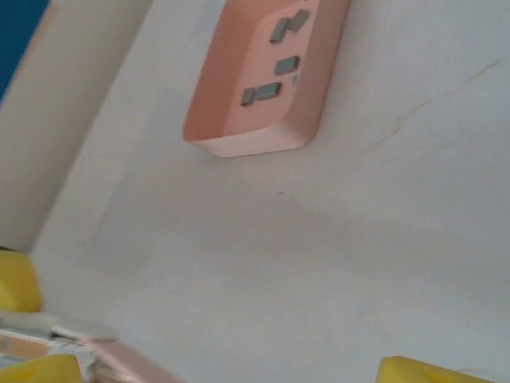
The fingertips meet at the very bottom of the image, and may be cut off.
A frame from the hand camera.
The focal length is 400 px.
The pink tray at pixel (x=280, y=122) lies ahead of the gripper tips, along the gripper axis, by 228 mm.
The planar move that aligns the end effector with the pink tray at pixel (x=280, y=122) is 38 mm to the right and 10 mm up.
